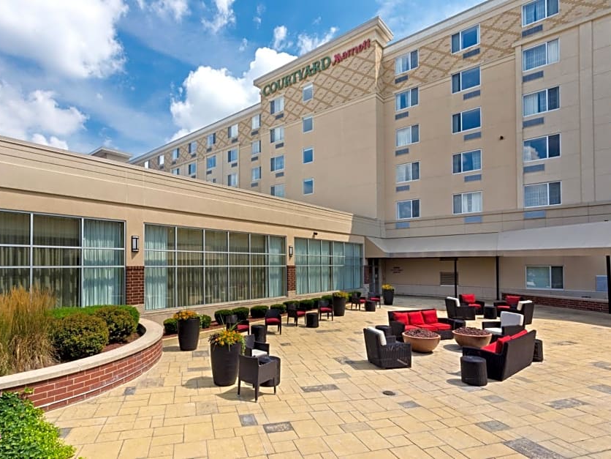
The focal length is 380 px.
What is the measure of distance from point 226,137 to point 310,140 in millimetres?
13116

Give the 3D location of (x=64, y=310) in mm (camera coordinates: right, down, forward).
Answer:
(-5917, 1973, 9170)

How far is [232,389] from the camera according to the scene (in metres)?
7.42

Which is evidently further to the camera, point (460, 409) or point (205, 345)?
point (205, 345)

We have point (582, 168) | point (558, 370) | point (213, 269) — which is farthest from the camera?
point (582, 168)

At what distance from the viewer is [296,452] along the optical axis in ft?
16.5

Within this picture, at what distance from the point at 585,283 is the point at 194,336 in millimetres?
20089

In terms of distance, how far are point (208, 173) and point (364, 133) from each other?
20.3m

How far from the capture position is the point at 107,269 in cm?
1148

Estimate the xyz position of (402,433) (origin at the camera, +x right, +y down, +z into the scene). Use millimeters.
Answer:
(1417, 2992, 5591)

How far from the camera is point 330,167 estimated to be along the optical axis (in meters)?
28.3

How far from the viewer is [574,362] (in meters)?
9.60

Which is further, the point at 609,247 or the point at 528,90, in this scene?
the point at 528,90

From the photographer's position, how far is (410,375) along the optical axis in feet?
28.0

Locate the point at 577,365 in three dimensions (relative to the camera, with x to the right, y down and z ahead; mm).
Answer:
(6534, 3274, 9271)

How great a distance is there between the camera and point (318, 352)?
10.6 meters

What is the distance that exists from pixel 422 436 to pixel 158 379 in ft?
17.5

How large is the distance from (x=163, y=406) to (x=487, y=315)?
14174 millimetres

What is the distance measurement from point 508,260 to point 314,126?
1652 cm

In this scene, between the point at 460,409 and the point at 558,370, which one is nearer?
the point at 460,409

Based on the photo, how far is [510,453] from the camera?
5.04m

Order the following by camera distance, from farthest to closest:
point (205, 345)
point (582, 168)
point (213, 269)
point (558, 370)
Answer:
point (582, 168) > point (213, 269) > point (205, 345) > point (558, 370)

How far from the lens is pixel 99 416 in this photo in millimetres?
5969
